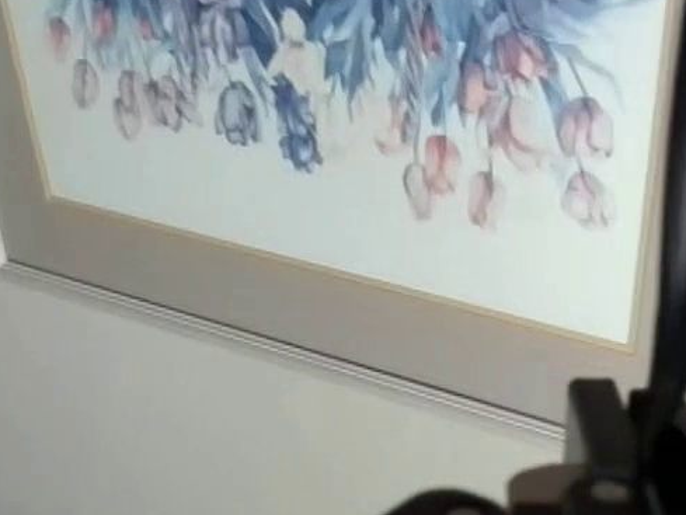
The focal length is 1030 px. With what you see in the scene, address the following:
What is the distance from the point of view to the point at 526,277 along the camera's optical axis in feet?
2.733

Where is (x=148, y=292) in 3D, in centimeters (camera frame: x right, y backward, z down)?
(-20.2, -110.3, 3.8)

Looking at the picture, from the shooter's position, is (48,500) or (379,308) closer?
(379,308)

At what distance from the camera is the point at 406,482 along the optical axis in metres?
1.027

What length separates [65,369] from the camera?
49.65 inches

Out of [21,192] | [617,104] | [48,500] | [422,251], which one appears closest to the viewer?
[617,104]

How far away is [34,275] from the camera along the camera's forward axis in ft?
3.895

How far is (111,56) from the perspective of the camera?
98.3 cm

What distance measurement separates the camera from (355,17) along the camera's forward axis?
0.822 metres

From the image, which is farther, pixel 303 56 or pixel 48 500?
pixel 48 500

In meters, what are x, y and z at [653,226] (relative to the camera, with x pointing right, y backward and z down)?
(0.232, -0.754, -0.023)

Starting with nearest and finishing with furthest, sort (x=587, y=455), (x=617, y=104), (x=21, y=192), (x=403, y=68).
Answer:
1. (x=587, y=455)
2. (x=617, y=104)
3. (x=403, y=68)
4. (x=21, y=192)

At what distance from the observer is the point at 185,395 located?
1.156m

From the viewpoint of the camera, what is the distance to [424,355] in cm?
93.2

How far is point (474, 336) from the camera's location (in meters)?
0.892

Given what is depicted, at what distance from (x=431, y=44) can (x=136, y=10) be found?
0.958ft

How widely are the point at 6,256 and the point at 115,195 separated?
21.8 centimetres

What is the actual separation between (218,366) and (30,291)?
0.885 feet

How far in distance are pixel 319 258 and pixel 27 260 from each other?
1.326 feet

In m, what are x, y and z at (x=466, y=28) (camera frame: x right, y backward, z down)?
(0.093, -0.772, -0.169)

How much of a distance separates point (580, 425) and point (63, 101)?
0.960m

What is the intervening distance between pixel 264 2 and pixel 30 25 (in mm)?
280

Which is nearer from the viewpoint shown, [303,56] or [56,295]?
[303,56]
